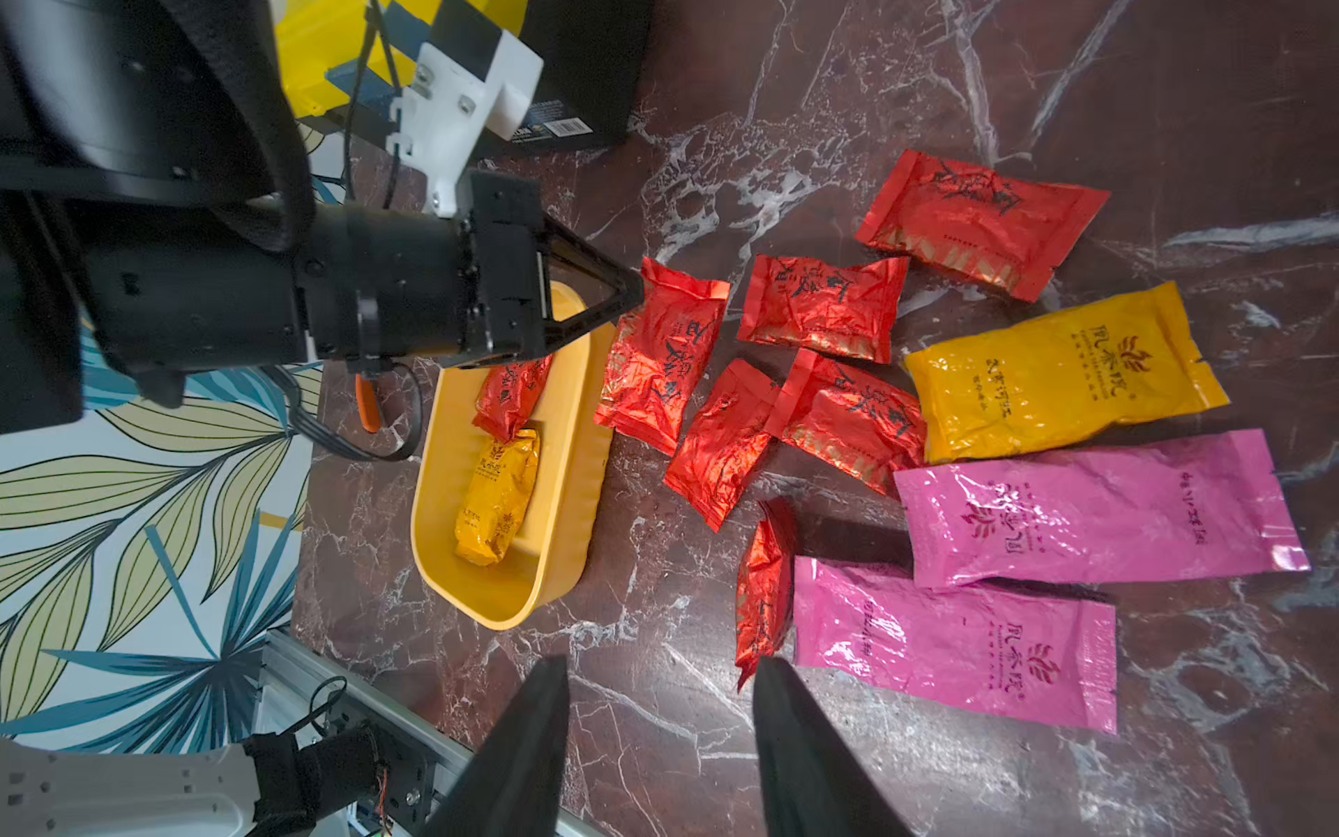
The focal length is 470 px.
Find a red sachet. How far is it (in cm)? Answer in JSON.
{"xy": [997, 228], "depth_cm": 23.8}
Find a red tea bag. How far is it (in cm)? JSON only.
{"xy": [727, 440], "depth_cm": 30.7}
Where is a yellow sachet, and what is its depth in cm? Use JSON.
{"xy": [1025, 388], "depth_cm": 21.9}
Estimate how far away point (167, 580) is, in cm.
59.1
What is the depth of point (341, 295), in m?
0.17
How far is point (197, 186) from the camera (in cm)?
12.8
